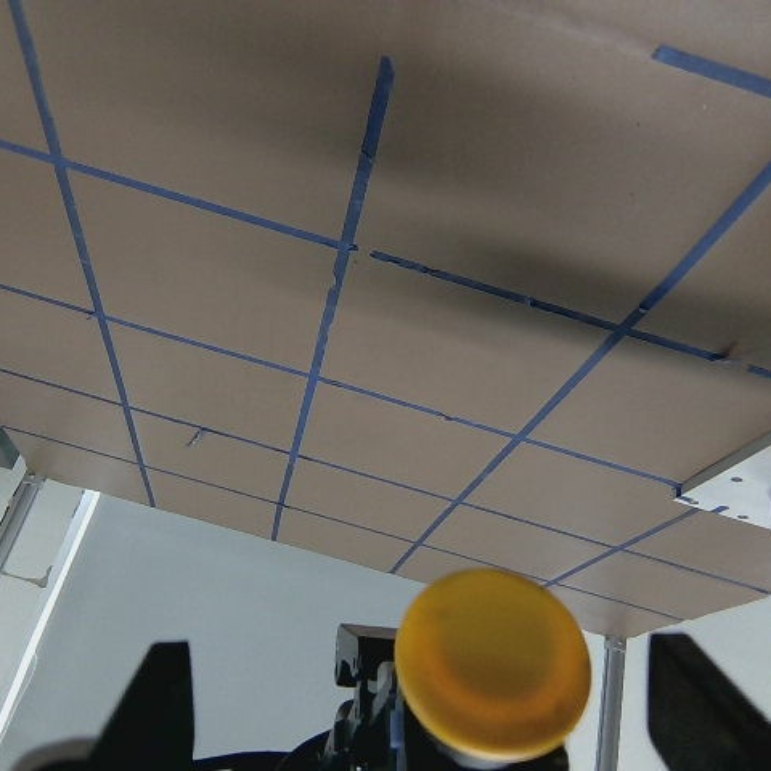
Prompt: Test item: indicate whether the yellow button is located left or right of the gripper.
Response: right

